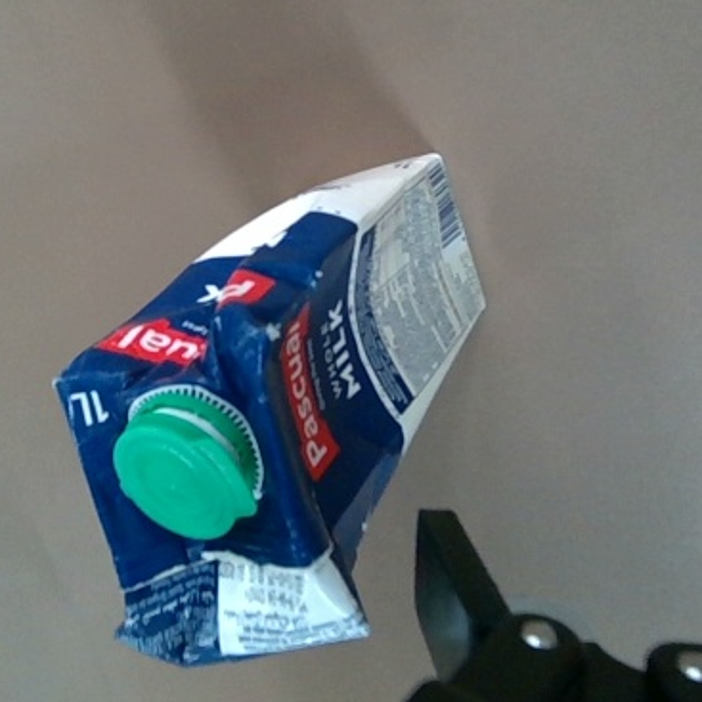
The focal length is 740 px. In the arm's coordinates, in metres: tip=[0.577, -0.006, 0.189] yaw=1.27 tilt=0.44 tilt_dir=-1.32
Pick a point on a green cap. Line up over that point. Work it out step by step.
Green cap: at (188, 465)
Going straight down, the gripper lands at: (206, 526)
Gap right in the image ≈ 0.001 m
Gap up in the image ≈ 0.022 m
Image right, in the arm's axes = (cos(yaw), sin(yaw)) = (cos(1.27), sin(1.27)) = (0.296, 0.955)
Image up, in the arm's axes = (-sin(yaw), cos(yaw)) = (-0.955, 0.296)
Move = gap right × image right + gap up × image up = 0.001 × (0.296, 0.955) + 0.022 × (-0.955, 0.296) = (-0.021, 0.007) m
Goal = tip + move = (0.577, -0.006) + (-0.021, 0.007) = (0.556, 0.001) m
Length of the move = √((-0.021)² + 0.007²) = 0.022 m
Lined up before moving (within 0.02 m)? 0.022 ≥ 0.02, so no
